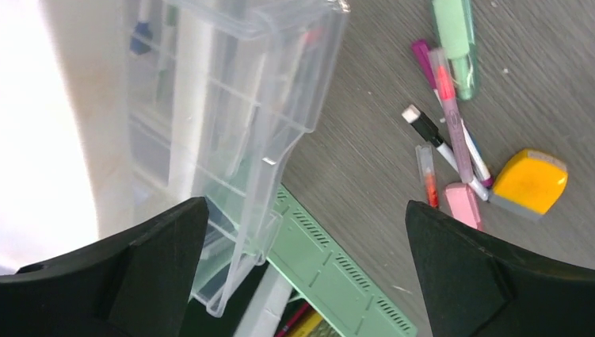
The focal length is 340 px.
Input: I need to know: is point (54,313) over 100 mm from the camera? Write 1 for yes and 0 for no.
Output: 0
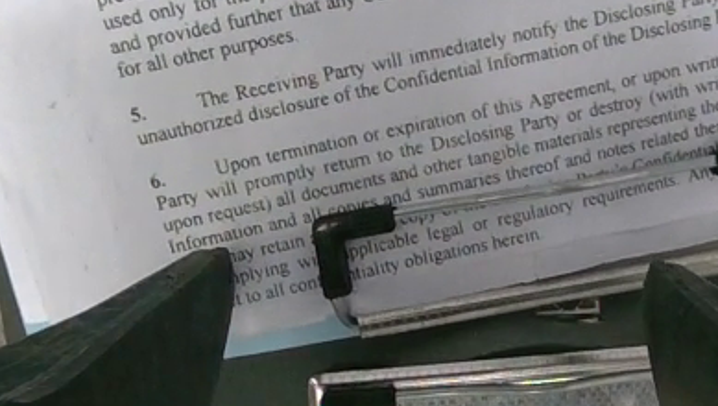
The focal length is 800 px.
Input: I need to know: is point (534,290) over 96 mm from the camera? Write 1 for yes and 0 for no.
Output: 1
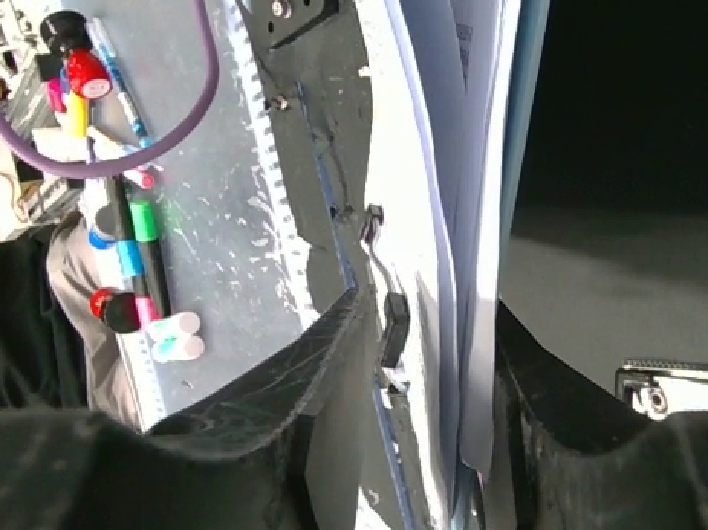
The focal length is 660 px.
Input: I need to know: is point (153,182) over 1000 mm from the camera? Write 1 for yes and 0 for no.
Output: 0
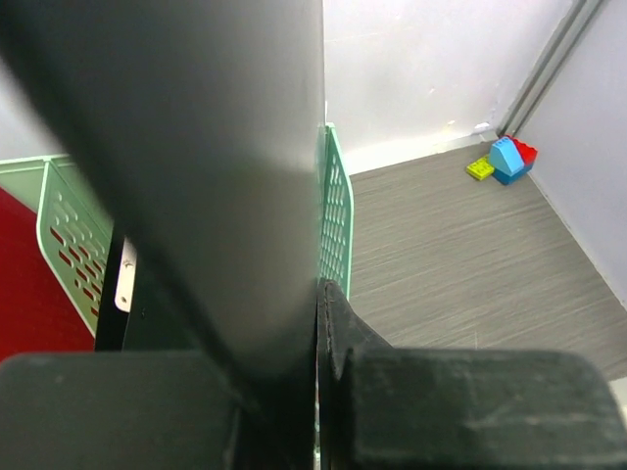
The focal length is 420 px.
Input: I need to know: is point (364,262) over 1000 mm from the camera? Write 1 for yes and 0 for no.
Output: 0
